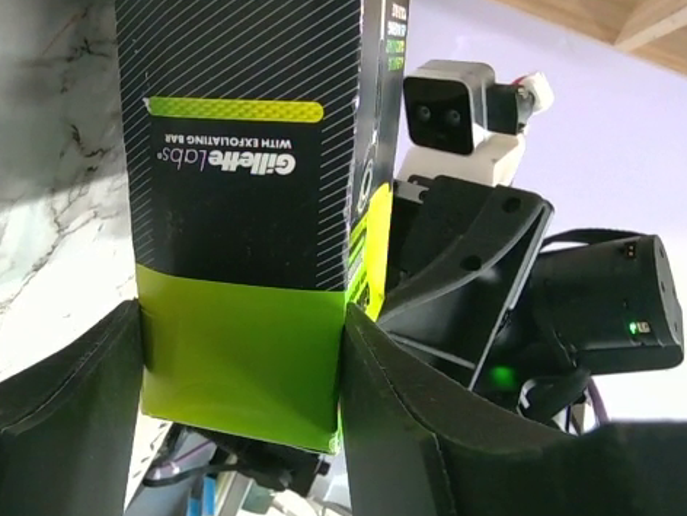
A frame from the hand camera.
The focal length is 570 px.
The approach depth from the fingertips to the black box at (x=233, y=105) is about 13 mm.
